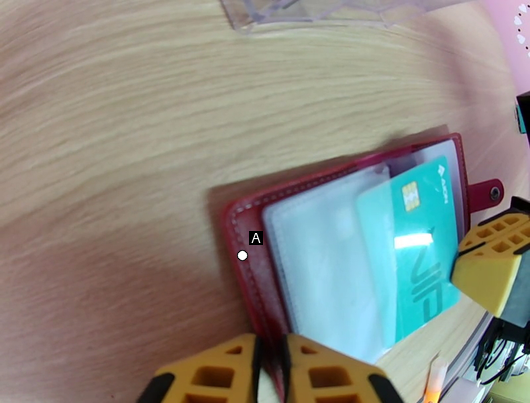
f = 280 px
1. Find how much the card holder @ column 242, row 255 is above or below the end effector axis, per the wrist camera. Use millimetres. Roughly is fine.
up 32mm
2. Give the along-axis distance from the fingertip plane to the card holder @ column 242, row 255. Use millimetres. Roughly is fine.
10mm
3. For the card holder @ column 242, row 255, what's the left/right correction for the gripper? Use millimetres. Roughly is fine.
left 10mm
